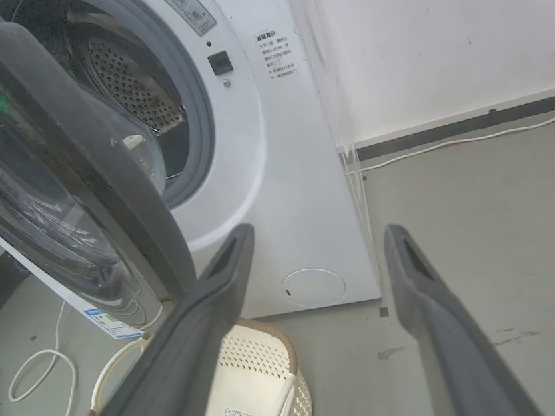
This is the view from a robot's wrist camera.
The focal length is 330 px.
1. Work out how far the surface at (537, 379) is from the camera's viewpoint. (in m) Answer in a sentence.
The camera is separated from the surface at (537, 379) by 0.414 meters.
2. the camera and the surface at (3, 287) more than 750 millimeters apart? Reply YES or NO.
YES.
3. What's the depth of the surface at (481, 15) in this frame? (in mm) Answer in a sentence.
Measured from the camera, the surface at (481, 15) is 739 millimeters away.
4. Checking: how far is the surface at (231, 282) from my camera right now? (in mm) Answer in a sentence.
From where the picture was taken, the surface at (231, 282) is about 86 millimeters away.
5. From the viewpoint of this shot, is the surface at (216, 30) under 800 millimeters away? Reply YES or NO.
YES.
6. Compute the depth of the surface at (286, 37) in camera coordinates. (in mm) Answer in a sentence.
From the viewpoint of this photo, the surface at (286, 37) is 334 millimeters away.
